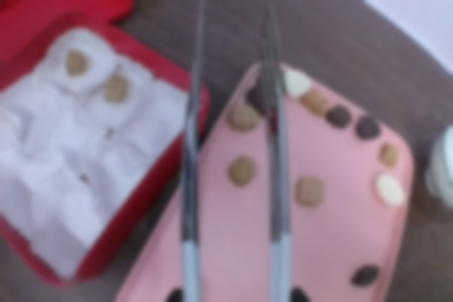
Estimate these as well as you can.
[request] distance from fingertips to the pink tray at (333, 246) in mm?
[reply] 171
